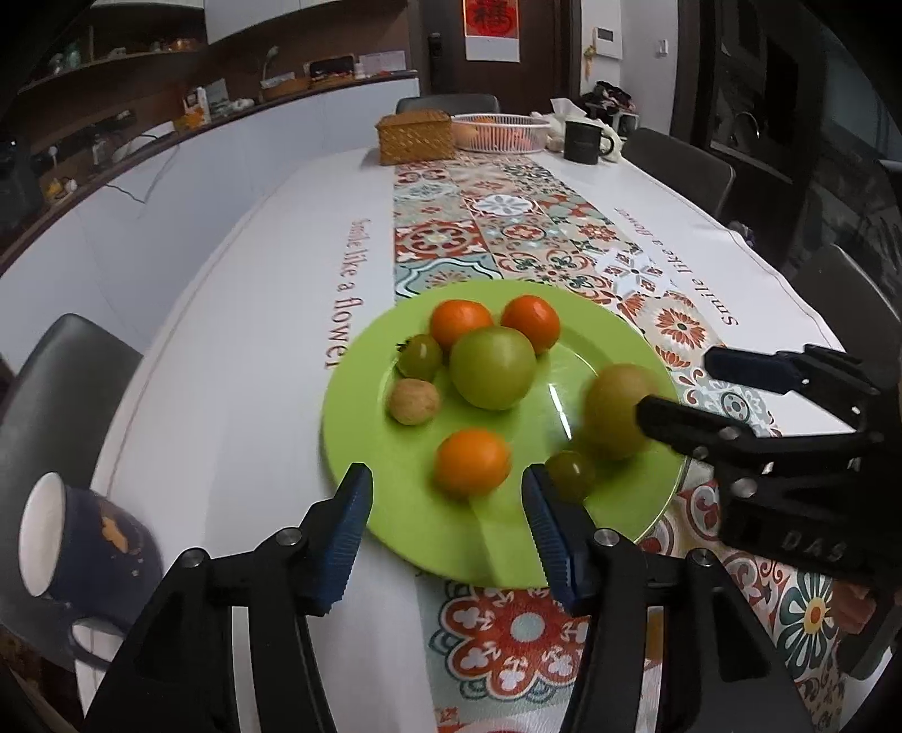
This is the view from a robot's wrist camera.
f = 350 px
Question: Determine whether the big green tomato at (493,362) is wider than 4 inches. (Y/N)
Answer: N

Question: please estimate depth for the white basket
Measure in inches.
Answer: 24.4 inches

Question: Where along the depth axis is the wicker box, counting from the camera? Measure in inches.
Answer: 22.5 inches

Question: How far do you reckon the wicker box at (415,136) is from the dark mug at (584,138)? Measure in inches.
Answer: 14.3 inches

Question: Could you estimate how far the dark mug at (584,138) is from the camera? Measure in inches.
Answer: 22.5 inches

